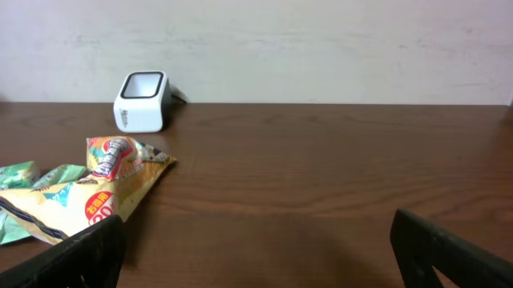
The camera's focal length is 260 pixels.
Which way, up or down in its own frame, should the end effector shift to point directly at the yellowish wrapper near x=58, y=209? down
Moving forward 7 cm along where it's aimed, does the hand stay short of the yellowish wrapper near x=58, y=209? yes
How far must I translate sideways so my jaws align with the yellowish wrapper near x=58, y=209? 17.3 cm to the left
